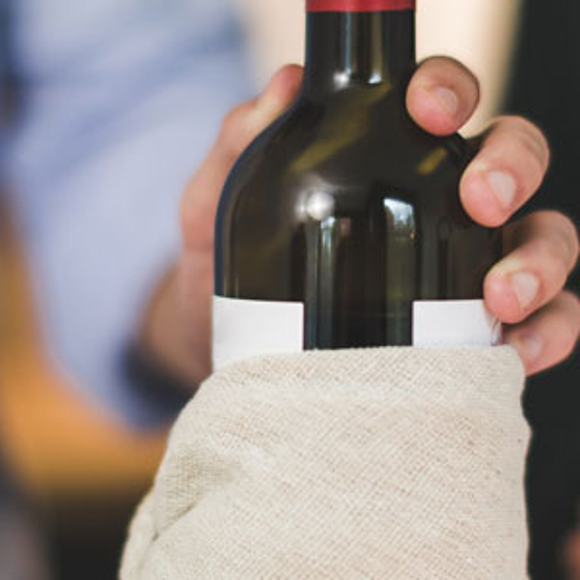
the white bottle label distance from lens (cm) ... 55
